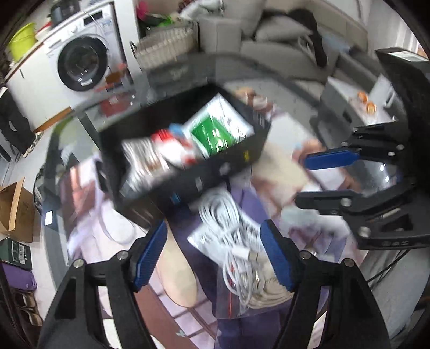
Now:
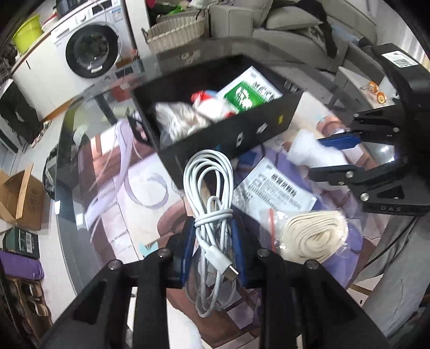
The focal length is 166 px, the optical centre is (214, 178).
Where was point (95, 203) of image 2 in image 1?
[75, 234]
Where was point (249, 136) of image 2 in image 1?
[211, 177]
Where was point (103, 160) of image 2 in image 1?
[81, 193]
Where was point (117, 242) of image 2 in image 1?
hidden
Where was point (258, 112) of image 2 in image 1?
[214, 158]
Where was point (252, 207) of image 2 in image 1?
[211, 249]
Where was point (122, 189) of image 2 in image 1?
[97, 224]
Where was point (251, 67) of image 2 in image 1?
[220, 97]
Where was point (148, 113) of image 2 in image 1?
[116, 151]
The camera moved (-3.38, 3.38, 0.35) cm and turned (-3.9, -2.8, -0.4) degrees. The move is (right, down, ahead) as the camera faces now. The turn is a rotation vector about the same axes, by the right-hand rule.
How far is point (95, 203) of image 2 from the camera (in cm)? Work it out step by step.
In image 1: (75, 234)
Lens distortion: too large to triangulate
Depth by eye ≈ 17.3 cm
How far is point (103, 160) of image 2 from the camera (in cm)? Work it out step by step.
In image 1: (81, 193)
Lens distortion: too large to triangulate
Depth by eye ≈ 20.2 cm
